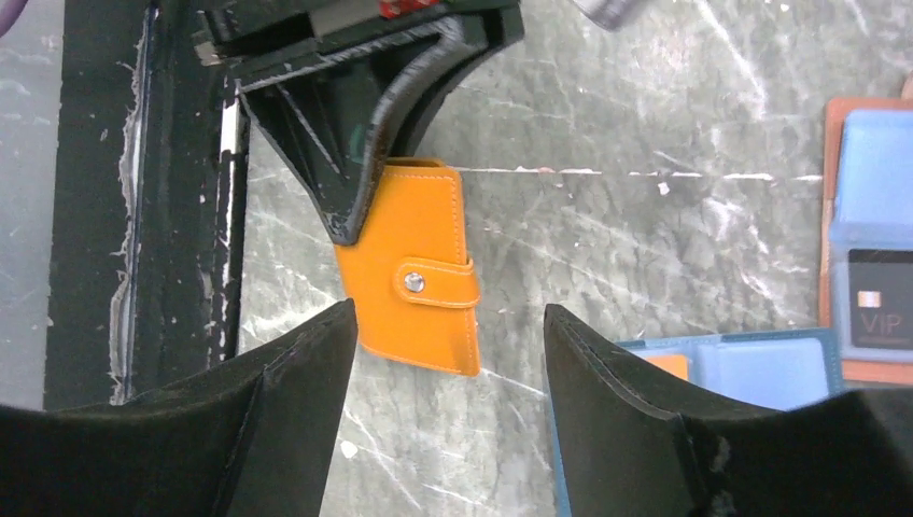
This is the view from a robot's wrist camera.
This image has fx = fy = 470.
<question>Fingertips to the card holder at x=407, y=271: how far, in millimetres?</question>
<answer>62</answer>
